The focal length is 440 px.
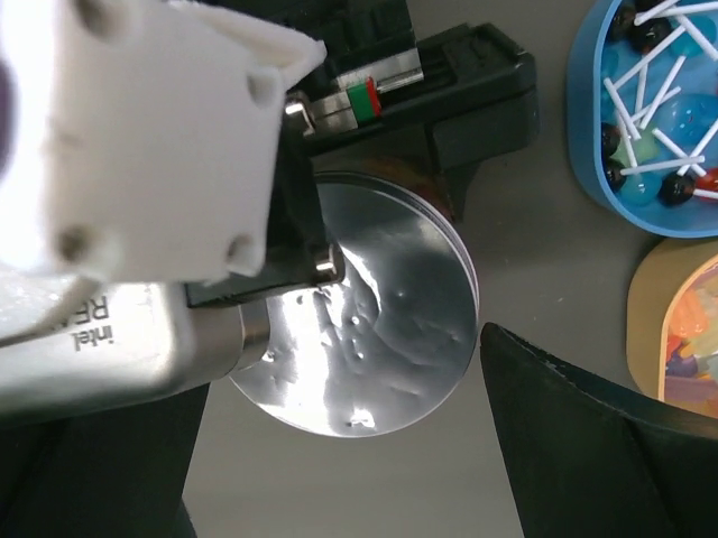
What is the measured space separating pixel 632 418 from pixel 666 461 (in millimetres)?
15

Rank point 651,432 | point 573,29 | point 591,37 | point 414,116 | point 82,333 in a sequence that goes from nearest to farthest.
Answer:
point 82,333
point 651,432
point 414,116
point 591,37
point 573,29

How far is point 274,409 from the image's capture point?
145mm

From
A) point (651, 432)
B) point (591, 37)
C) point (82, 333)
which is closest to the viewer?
point (82, 333)

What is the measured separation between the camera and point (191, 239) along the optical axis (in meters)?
0.037

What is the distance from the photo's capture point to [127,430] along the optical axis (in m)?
0.091

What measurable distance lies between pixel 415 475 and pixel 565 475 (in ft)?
0.635

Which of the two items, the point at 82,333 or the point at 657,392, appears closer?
the point at 82,333

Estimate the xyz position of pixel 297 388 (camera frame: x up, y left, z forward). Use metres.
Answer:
(-0.037, 0.020, 0.142)

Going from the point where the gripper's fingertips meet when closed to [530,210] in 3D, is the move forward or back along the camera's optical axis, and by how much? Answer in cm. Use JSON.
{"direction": "forward", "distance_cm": 5.9}

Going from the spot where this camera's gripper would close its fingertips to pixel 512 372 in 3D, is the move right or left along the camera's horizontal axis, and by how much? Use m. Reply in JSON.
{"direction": "right", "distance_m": 0.047}

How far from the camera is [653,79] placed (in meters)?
0.175

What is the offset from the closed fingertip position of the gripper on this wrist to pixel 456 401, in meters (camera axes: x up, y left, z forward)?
(-0.053, -0.058, 0.098)

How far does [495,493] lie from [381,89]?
25.5 cm

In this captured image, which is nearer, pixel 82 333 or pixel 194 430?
pixel 82 333

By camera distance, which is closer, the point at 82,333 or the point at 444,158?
the point at 82,333

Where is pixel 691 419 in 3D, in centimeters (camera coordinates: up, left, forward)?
(-2.7, -6.1, 8.0)

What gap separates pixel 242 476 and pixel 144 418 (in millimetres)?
218

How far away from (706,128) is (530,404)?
149 mm

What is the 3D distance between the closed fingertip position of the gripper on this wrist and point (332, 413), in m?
0.027

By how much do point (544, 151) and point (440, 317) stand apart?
11.6 centimetres

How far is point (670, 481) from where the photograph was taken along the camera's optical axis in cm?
6.3

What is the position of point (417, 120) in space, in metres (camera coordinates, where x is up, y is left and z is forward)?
(0.032, -0.012, 0.091)

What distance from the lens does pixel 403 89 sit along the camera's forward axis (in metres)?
0.094

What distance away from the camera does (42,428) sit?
0.066m

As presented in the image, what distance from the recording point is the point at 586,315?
221mm

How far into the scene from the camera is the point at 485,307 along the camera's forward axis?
0.745 feet
